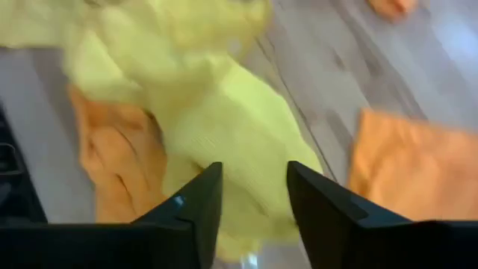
[request] What distance along the pointing axis separates the jaws from the orange towel at pixel (414, 172)?
[reply] 16.8 cm more.
[request] Checking alignment with the orange towel at pixel (414, 172): does the arm go left or right?
[reply] From what I can see, right.
